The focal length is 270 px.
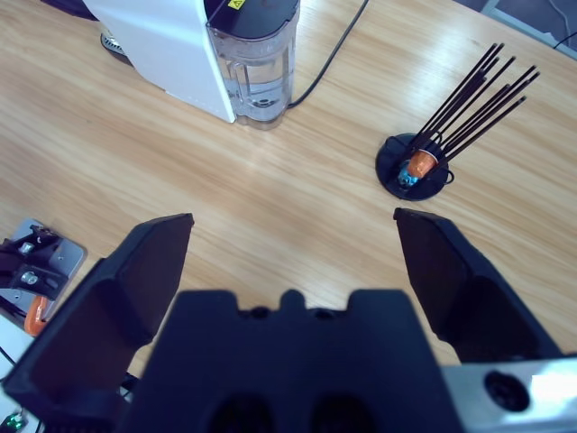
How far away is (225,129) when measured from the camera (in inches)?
16.75

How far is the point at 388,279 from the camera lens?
38.7cm

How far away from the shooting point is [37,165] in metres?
0.403

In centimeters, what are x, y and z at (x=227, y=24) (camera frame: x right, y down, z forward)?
(-6.7, -20.2, 26.4)

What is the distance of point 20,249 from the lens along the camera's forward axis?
0.339 meters

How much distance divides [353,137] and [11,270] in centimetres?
49.8

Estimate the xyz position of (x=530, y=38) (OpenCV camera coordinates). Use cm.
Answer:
(43.9, -35.5, 47.7)

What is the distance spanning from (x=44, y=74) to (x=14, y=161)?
0.159m

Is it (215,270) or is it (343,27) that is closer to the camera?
(215,270)

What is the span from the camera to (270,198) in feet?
1.331

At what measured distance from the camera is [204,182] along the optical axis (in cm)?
40.7

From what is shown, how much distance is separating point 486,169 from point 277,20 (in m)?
0.377

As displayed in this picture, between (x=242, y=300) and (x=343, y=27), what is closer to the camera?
(x=242, y=300)

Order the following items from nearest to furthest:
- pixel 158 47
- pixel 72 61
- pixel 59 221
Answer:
pixel 158 47, pixel 59 221, pixel 72 61

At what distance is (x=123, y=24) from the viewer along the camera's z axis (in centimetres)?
31.5

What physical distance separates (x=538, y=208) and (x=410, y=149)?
0.235 m

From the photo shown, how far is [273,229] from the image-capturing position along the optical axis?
0.396 metres

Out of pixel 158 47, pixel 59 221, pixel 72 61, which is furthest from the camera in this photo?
pixel 72 61

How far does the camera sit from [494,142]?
17.11 inches

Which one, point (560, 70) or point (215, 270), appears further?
point (560, 70)

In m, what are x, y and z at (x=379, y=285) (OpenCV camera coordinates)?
(0.121, 0.082, 0.385)

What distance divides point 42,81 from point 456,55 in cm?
71.1

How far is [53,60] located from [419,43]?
63.5cm
